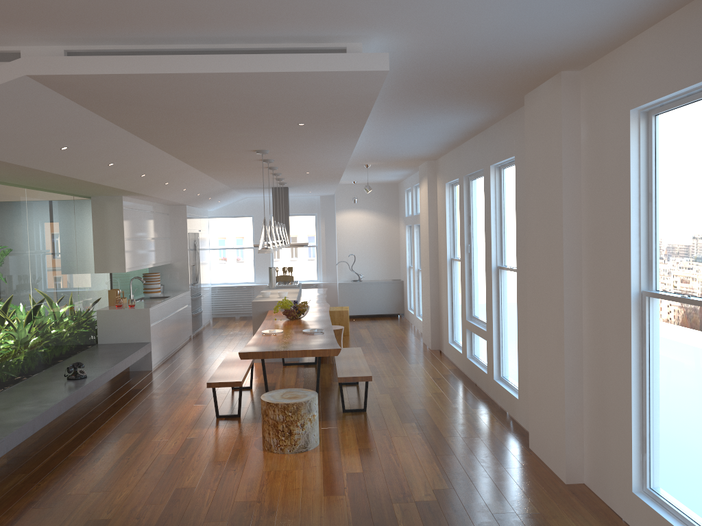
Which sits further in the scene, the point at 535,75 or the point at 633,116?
the point at 535,75

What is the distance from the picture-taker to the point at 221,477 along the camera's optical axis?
432cm

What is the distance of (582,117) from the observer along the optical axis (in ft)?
12.8

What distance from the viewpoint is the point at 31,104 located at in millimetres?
3387

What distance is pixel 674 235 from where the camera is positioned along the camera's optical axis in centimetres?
314

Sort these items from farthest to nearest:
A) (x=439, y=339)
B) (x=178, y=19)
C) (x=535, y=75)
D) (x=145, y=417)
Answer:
(x=439, y=339) > (x=145, y=417) > (x=535, y=75) > (x=178, y=19)

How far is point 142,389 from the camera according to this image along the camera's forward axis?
6.91m

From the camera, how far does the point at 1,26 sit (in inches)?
111

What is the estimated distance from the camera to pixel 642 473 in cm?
340

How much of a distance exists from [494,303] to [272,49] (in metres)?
3.70

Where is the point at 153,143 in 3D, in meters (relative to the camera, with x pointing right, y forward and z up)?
(-1.70, 5.23, 1.03)

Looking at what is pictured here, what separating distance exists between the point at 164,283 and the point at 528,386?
7035mm

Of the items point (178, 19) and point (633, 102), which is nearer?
point (178, 19)

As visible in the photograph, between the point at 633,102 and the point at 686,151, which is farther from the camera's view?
the point at 633,102

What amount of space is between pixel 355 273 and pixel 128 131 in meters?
8.21

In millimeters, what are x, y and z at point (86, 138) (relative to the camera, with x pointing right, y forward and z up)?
(-1919, 4403, 901)

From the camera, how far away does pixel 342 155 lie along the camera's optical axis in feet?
21.0

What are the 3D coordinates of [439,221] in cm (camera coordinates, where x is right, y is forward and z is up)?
(124, 852, 58)

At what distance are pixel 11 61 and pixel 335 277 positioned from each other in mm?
10179

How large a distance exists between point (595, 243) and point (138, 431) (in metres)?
4.10

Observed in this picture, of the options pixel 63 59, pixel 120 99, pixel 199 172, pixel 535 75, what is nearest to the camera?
pixel 63 59

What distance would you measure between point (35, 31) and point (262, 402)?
3.06 metres

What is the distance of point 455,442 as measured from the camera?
488 cm
